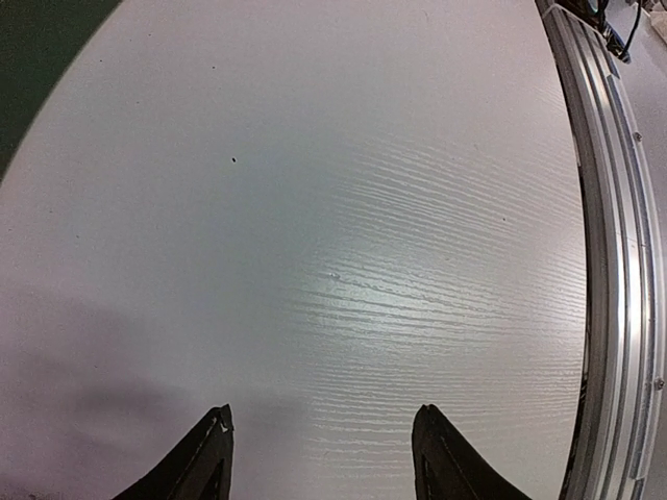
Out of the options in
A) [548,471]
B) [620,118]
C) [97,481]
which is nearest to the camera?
[97,481]

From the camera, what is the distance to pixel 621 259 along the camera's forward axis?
0.215 meters

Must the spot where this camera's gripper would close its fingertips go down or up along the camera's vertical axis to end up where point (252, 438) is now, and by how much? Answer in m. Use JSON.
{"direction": "down", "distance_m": 0.040}

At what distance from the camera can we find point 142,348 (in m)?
0.149

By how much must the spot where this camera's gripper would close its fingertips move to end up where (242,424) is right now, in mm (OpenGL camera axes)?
(-38, -33, -57)

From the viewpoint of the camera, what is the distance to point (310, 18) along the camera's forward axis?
215 mm

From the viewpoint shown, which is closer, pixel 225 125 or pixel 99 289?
pixel 99 289

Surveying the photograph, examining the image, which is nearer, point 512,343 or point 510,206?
point 512,343

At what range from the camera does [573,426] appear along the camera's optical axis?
0.185 meters

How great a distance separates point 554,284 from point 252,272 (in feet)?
0.640

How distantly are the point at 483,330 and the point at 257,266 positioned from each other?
130mm

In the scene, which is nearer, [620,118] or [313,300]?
[313,300]

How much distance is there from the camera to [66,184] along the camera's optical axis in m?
0.157

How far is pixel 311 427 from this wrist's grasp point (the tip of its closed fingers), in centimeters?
7.3

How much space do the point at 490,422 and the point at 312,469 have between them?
0.106 m

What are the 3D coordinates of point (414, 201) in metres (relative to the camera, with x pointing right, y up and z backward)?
(0.051, 0.024, -0.195)

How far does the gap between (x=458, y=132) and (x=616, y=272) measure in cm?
17.0

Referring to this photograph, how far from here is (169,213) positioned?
0.166 meters

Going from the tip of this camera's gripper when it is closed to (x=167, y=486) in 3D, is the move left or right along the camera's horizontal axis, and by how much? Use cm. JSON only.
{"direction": "left", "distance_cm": 3.1}

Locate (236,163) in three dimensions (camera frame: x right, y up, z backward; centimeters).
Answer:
(-4.6, 4.2, -17.9)

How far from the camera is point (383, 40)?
0.732 ft

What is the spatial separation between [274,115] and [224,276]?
0.094 m

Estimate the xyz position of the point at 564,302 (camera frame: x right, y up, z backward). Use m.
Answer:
(0.166, -0.041, -0.204)

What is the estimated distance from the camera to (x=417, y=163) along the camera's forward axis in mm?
202

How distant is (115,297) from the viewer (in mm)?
151

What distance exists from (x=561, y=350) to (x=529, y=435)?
0.061 metres

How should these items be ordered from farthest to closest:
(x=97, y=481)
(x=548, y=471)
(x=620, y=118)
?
(x=620, y=118)
(x=548, y=471)
(x=97, y=481)
